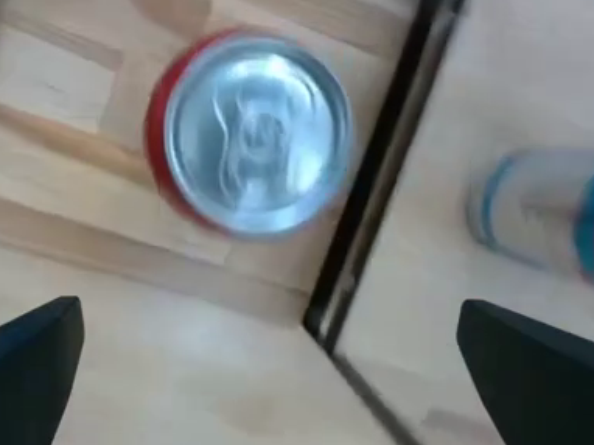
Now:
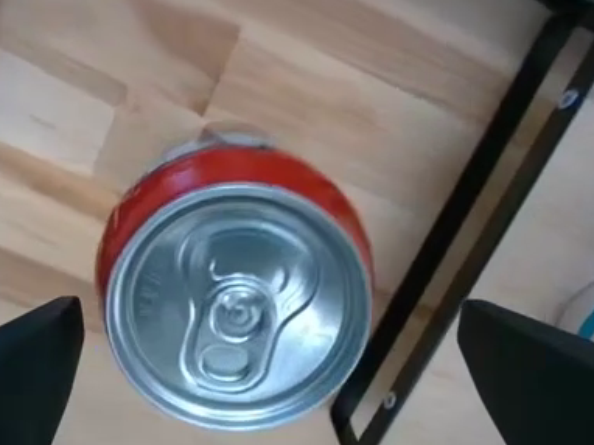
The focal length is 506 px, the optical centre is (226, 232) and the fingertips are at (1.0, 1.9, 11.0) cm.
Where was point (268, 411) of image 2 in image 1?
[291, 209]
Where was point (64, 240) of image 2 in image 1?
[76, 191]
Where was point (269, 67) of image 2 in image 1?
[236, 30]
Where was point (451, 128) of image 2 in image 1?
[374, 66]
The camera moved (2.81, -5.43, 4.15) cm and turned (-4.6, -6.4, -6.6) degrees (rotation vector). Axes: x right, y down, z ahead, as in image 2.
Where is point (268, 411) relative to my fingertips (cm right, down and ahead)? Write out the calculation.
In image 1: (291, 209)
Lens distortion: small
Corrected for the turn = (291, 209) rotated by (4.6, 6.4, 6.6) degrees = (355, 178)
Disparity in y = 178 − 411 = -233 px
Pixels from centre = 178 − 232 = -54 px
Depth = (focal length × move down − pixels from centre × move ahead) ÷ disparity = (506 × (-5.43) − (-54) × 4.15) ÷ (-233) = (-2747.58 − (-224.1)) ÷ (-233) = -2523.48 ÷ (-233) = 10.8 cm
Right of the camera = (x − centre x) × depth ÷ focal length = (268 − 226) × 10.8 ÷ 506 = 0.9 cm
Down from the camera = (y − centre y) × depth ÷ focal length = (411 − 232) × 10.8 ÷ 506 = 3.8 cm
Offset = (right, down, depth) − fingertips = (0.9, 3.8, 10.8) − (1.0, 1.9, 11.0) = (-0.1, 1.9, -0.2) cm
If I closed now, would that point be between the fingertips? no
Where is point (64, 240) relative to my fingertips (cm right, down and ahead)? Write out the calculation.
In image 1: (76, 191)
Lens distortion: small
Corrected for the turn = (76, 191) rotated by (4.6, 6.4, 6.6) degrees = (142, 138)
Disparity in y = 138 − 240 = -102 px
Pixels from centre = 138 − 232 = -94 px
Depth = (focal length × move down − pixels from centre × move ahead) ÷ disparity = (506 × (-5.43) − (-94) × 4.15) ÷ (-102) = (-2747.58 − (-390.1)) ÷ (-102) = -2357.48 ÷ (-102) = 23.1 cm
Right of the camera = (x − centre x) × depth ÷ focal length = (64 − 226) × 23.1 ÷ 506 = -7.4 cm
Down from the camera = (y − centre y) × depth ÷ focal length = (240 − 232) × 23.1 ÷ 506 = 0.4 cm
Offset = (right, down, depth) − fingertips = (-7.4, 0.4, 23.1) − (1.0, 1.9, 11.0) = (-8.4, -1.5, 12.1) cm
If I closed now, would that point be between the fingertips? no
